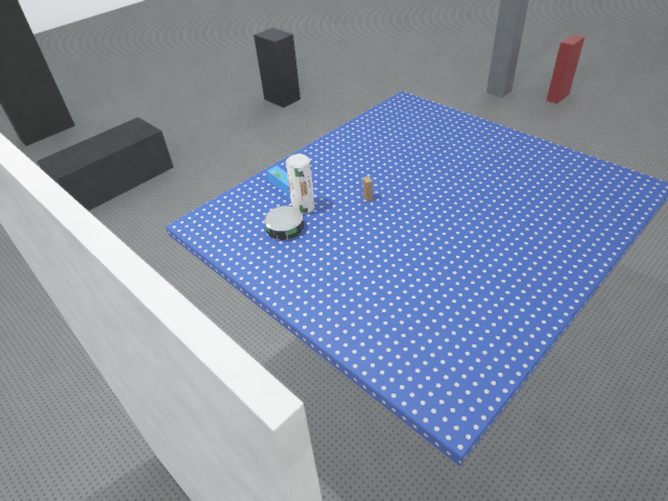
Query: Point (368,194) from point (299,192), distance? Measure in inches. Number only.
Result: 6.6
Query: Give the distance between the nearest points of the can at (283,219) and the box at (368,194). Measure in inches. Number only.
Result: 6.4
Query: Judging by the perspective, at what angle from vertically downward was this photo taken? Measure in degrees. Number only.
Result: 47
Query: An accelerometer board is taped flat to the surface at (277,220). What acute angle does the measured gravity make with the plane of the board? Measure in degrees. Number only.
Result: 90
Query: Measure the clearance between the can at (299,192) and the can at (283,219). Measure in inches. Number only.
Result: 0.5
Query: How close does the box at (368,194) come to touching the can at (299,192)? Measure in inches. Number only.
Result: 4.7
